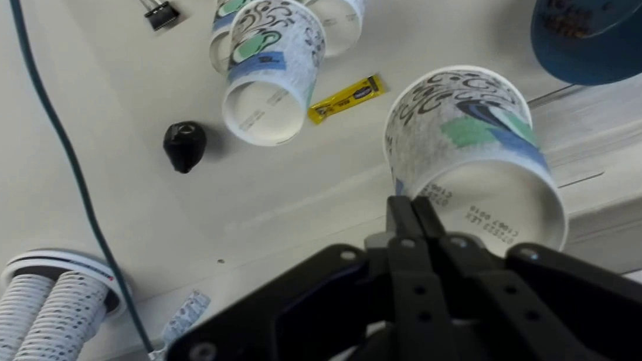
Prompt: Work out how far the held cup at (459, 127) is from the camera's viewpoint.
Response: roughly 179 mm

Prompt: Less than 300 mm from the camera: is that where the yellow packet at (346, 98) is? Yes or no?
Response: no

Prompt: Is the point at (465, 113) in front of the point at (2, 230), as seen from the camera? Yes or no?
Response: yes

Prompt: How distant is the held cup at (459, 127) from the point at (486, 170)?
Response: roughly 22 mm

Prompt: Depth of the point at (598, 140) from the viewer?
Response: roughly 492 mm

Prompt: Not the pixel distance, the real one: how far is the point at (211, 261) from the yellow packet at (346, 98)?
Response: roughly 459 mm

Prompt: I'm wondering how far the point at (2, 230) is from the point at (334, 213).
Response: roughly 597 mm

